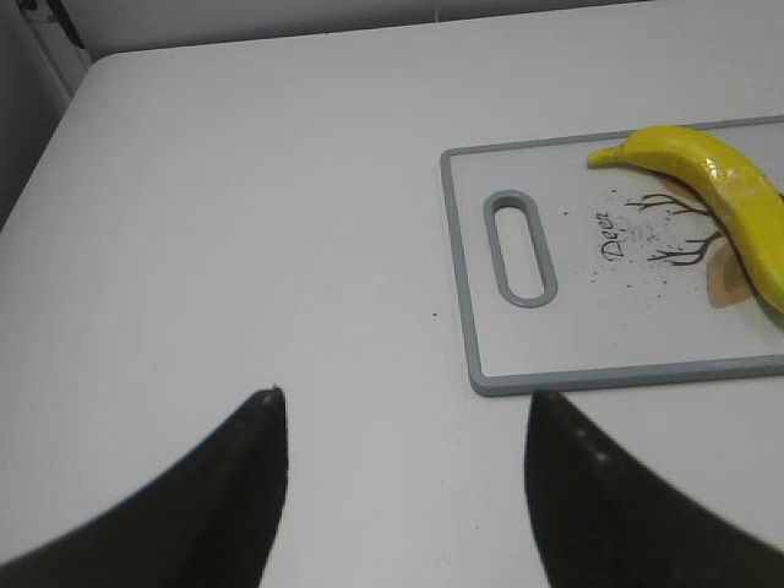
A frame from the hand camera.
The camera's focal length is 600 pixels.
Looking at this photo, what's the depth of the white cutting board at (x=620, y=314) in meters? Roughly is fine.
0.39 m
